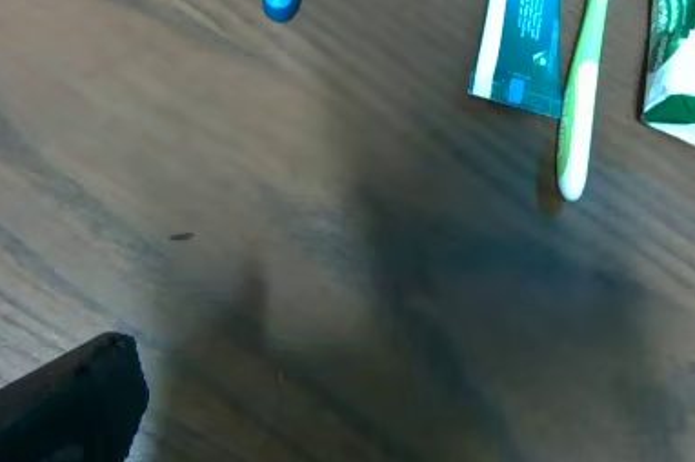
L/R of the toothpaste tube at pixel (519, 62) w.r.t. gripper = Right.
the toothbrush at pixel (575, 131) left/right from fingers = Right: 5.5cm.
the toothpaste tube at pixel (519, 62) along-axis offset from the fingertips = 12.2cm.
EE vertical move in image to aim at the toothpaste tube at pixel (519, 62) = Up.
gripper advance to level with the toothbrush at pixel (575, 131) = 10.5cm.
